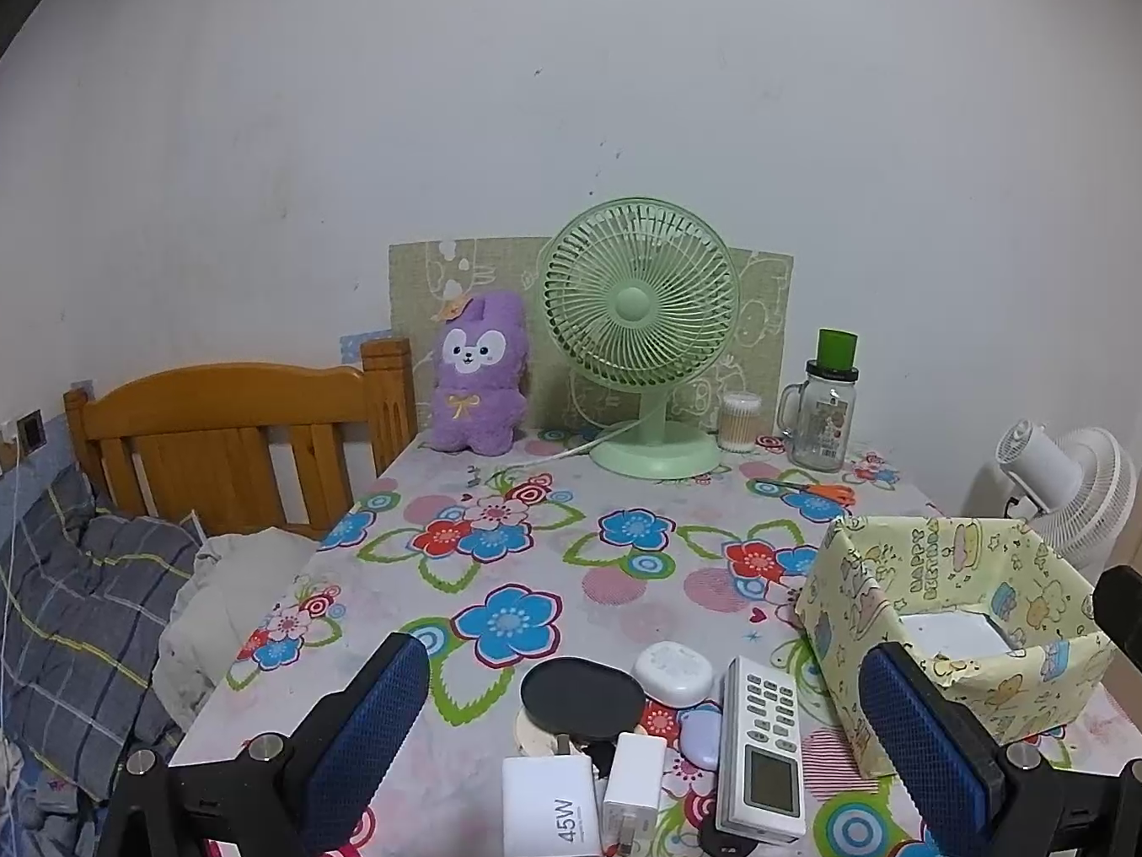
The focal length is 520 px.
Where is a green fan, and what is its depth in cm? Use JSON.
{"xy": [637, 278], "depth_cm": 48.8}
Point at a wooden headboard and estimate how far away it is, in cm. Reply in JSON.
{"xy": [197, 423], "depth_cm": 66.9}
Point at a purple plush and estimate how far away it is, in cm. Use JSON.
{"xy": [478, 407], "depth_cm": 63.7}
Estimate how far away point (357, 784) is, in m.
0.070
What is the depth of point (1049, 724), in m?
0.247
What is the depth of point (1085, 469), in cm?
64.2
